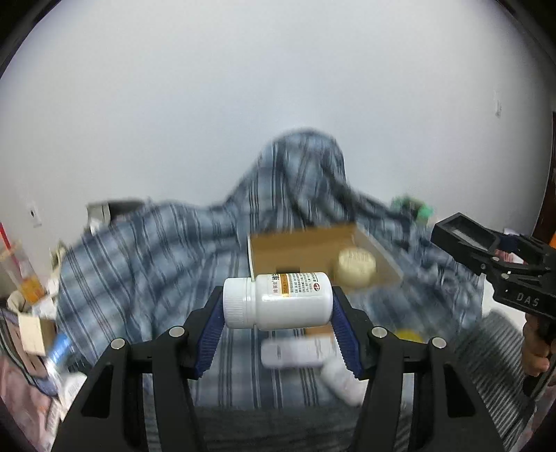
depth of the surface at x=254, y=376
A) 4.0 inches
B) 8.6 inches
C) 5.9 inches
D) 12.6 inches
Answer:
B) 8.6 inches
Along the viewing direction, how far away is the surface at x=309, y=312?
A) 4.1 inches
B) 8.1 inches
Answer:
A) 4.1 inches
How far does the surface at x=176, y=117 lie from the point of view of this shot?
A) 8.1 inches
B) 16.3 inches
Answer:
B) 16.3 inches
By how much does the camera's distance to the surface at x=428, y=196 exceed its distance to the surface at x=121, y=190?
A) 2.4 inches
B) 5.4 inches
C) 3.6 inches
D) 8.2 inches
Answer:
D) 8.2 inches
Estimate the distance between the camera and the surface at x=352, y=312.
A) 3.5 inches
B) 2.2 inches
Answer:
A) 3.5 inches
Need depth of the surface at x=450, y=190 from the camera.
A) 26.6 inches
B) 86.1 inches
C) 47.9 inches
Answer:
A) 26.6 inches
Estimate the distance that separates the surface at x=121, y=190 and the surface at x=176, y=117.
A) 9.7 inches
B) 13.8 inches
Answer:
A) 9.7 inches
